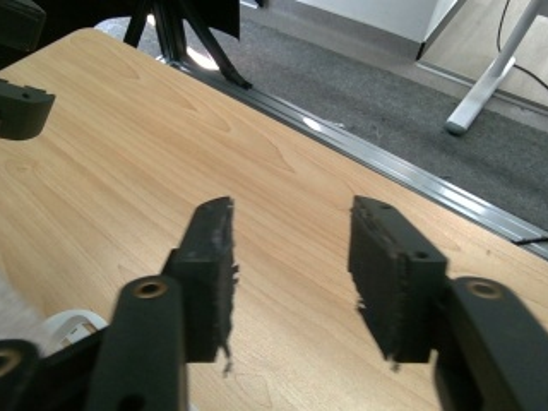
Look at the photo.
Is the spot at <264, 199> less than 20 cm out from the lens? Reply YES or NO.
NO
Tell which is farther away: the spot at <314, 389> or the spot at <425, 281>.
spot at <314, 389>
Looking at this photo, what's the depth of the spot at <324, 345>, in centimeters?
26.5
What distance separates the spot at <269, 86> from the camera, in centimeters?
137.7
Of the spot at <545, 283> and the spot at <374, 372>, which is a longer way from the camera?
spot at <545, 283>
